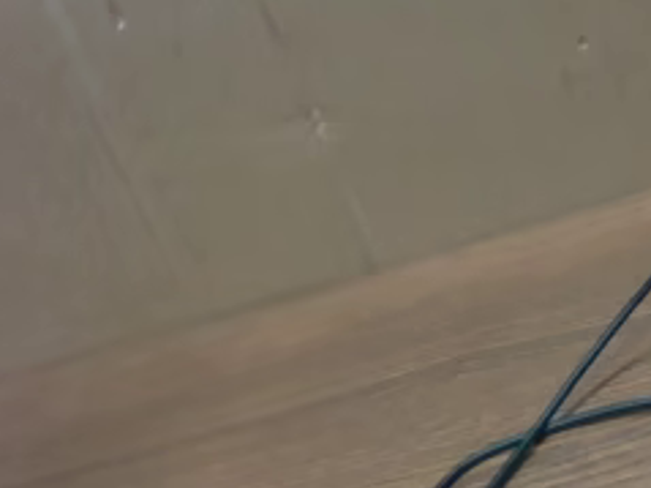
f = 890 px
> Is pixel 445,227 farther from the camera than pixel 529,402, or is it the other way around? Reply in plain English.
It would be pixel 445,227.
> Depth estimate for pixel 540,336, please. In m, please. Reply in plain English.
Pixel 540,336 sits about 0.49 m away.
> What's the distance from my viewpoint to pixel 420,91, in m? Reply in plain English.
0.61 m from the camera.
